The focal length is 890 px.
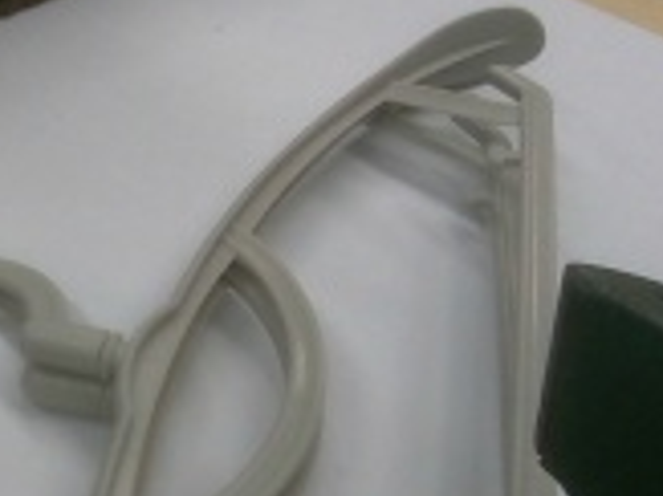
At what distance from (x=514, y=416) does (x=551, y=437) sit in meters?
0.145

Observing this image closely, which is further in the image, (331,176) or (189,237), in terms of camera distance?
(331,176)

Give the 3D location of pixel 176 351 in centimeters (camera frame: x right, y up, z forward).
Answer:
(-4.2, -2.9, 24.1)

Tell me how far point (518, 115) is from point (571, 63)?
0.123m

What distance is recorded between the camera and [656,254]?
1.103 ft

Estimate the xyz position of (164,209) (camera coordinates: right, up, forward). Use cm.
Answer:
(-5.9, 1.4, 30.8)

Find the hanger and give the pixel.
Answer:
[242, 384]

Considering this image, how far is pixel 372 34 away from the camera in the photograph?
1.389 feet

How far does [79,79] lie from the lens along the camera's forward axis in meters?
0.359

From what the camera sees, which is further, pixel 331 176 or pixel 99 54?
pixel 99 54

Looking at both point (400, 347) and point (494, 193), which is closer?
point (400, 347)

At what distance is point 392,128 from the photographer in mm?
363

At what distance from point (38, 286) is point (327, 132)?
0.126 meters

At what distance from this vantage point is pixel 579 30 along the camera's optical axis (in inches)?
17.94

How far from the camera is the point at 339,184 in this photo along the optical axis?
336 millimetres

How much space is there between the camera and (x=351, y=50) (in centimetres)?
41.0

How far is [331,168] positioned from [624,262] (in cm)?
10.4

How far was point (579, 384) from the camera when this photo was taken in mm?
101
